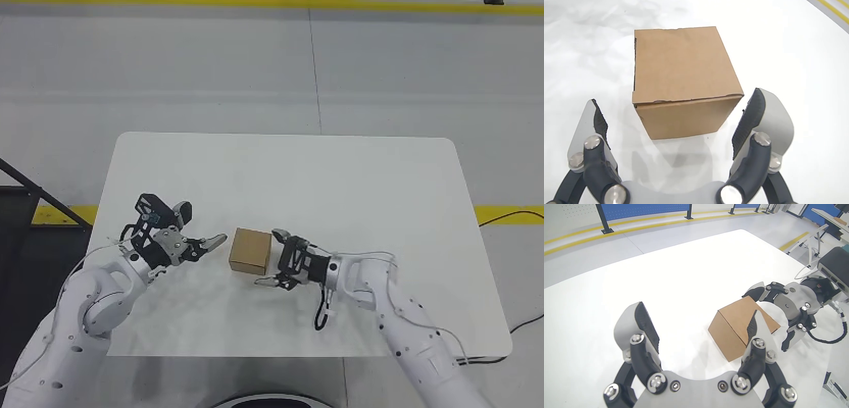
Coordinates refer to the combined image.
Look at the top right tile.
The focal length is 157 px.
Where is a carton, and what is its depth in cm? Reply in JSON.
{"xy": [681, 65], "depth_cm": 12.7}
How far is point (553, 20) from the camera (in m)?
0.30
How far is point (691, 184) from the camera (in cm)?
15.7
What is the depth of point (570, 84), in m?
0.22
